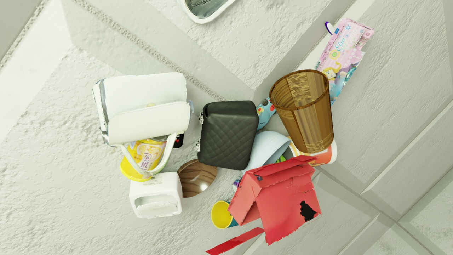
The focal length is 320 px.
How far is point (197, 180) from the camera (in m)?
0.765
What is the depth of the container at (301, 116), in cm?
76.9
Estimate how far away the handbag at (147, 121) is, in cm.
55.0
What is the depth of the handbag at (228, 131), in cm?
72.5
